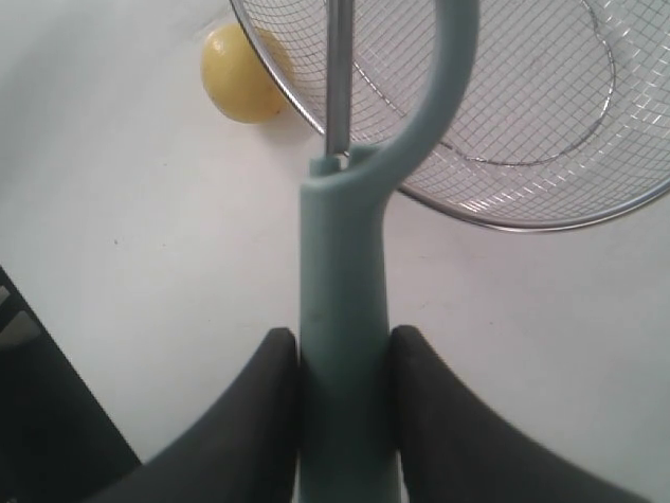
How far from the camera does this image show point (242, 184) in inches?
14.38

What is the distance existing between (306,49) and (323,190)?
0.873ft

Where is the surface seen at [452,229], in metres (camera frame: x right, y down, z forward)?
(0.073, -0.014, 0.325)

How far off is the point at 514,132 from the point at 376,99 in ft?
0.29

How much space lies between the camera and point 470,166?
1.053ft

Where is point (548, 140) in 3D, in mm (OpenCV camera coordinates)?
(128, -66, 311)

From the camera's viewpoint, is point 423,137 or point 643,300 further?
point 643,300

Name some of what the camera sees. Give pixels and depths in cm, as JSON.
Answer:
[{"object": "peeler", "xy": [344, 263], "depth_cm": 10.2}, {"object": "lemon", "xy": [241, 76], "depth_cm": 31.2}, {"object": "basket", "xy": [547, 218], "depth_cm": 26.1}]

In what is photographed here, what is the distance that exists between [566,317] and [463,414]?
0.25m

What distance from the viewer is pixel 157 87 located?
1.279ft

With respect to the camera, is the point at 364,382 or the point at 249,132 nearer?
the point at 364,382

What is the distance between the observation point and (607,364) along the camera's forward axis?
0.976 ft

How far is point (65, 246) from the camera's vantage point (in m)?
0.40

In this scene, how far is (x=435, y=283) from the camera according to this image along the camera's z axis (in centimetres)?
32.5

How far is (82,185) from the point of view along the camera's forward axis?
0.40m

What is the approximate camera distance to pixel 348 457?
3.95 inches

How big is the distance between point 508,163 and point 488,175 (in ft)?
0.04
